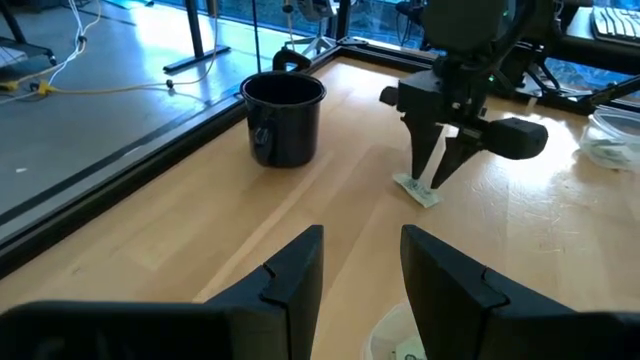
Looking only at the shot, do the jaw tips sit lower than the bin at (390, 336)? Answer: No.
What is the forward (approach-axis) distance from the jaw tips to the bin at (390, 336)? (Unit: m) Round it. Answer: 0.10 metres ahead.
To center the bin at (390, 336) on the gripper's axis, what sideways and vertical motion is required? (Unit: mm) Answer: Move the gripper 43 millimetres to the right and 145 millimetres down.
